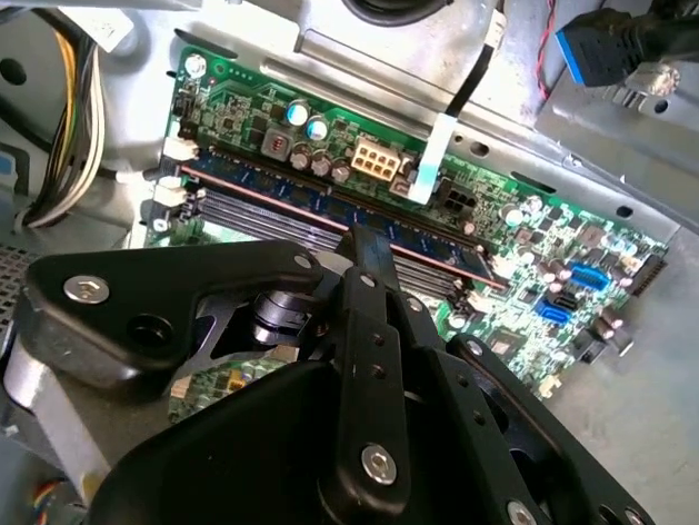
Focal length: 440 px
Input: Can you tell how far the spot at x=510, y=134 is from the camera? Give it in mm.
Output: The image puts the spot at x=510, y=134 at a depth of 203 mm.
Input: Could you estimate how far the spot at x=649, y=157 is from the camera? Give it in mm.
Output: The spot at x=649, y=157 has a depth from the camera of 129 mm.
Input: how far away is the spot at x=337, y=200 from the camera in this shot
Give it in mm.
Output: The spot at x=337, y=200 is at a depth of 184 mm.
